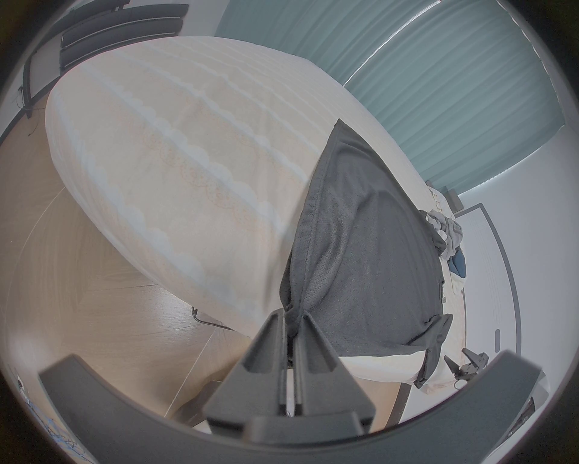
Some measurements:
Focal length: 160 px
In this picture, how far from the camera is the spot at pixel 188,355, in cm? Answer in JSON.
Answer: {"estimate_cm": 34.6}
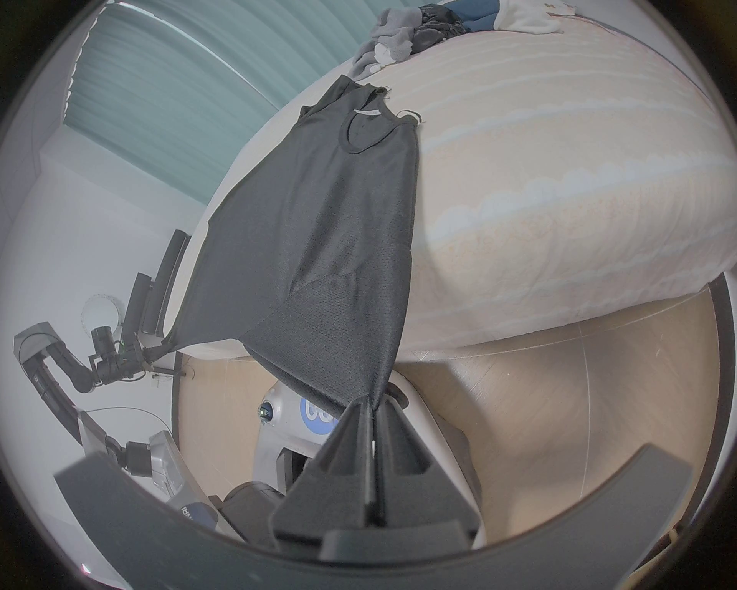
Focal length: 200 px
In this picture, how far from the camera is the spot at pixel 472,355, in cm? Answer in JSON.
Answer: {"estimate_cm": 43.2}
